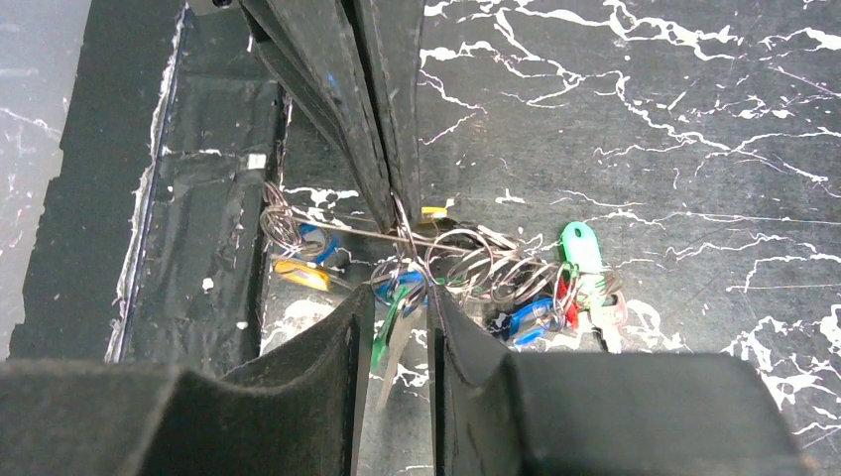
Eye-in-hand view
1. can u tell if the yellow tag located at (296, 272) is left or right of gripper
left
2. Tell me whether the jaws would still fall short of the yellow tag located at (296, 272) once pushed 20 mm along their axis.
Yes
